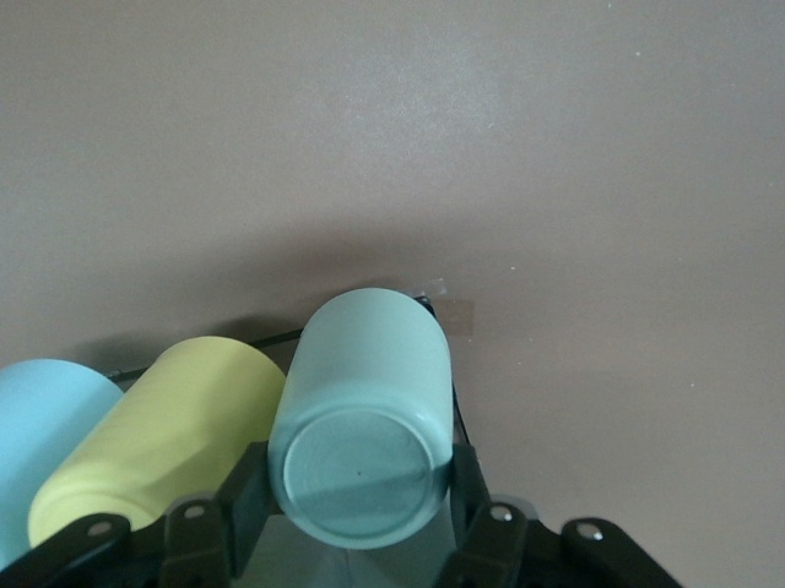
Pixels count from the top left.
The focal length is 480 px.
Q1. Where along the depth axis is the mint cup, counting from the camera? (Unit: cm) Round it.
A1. 13 centimeters

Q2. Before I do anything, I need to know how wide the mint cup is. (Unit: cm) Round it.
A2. 5 centimeters

